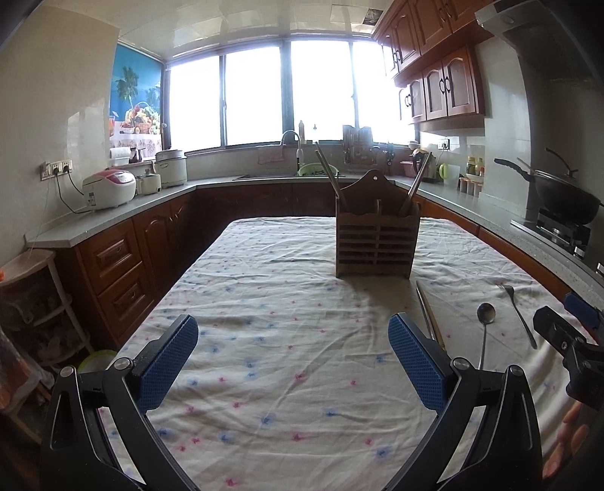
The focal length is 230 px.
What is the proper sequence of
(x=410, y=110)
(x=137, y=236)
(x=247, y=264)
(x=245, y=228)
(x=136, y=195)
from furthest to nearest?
(x=410, y=110), (x=136, y=195), (x=137, y=236), (x=245, y=228), (x=247, y=264)

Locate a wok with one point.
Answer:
(562, 196)

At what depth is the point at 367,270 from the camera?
39.7 cm

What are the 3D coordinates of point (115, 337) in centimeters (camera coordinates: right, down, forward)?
(-76.9, 39.2, 75.6)

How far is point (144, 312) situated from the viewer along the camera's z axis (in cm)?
100.3

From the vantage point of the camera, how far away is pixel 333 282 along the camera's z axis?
38.8cm

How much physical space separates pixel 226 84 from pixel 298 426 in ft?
8.645

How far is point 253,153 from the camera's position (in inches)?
78.43

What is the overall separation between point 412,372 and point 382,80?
249.4 cm

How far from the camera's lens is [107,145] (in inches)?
45.96

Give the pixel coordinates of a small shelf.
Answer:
[34, 302]

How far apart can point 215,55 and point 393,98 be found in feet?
6.131

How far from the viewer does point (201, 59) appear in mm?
1759

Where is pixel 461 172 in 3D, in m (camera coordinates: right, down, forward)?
(1.234, -0.546, 1.283)

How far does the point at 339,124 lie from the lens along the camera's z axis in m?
2.000

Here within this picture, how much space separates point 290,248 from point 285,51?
7.586ft

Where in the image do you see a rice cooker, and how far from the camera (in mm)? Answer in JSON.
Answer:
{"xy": [110, 188], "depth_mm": 930}

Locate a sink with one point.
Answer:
(298, 172)

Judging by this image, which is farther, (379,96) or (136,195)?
(379,96)

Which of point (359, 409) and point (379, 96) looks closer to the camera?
point (359, 409)

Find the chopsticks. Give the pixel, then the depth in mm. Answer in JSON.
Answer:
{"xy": [428, 315], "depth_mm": 283}

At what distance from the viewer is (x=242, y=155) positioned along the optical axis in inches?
79.16
